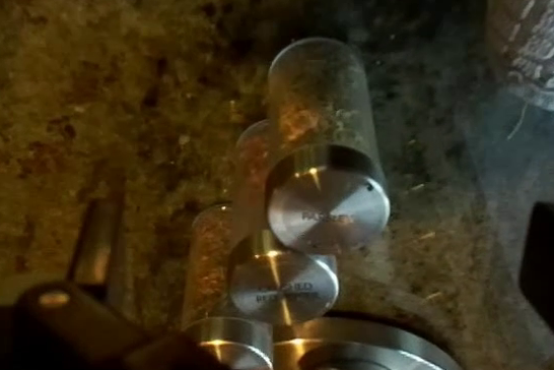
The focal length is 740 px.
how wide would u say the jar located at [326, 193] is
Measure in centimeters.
About 3.9 cm.

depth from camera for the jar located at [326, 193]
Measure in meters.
About 0.261 m.

